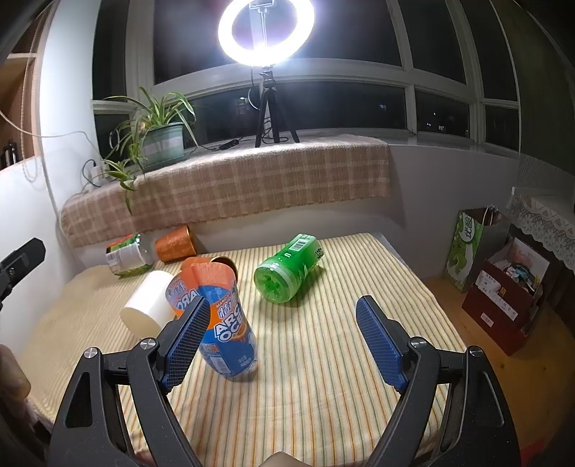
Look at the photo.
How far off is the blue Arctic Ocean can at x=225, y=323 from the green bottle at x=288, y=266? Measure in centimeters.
14.6 cm
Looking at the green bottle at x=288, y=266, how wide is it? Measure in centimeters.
5.8 cm
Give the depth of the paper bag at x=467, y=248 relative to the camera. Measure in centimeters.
49.6 cm
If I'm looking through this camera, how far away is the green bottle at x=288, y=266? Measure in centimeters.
30.5 cm
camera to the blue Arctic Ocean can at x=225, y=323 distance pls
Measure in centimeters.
17.5 cm
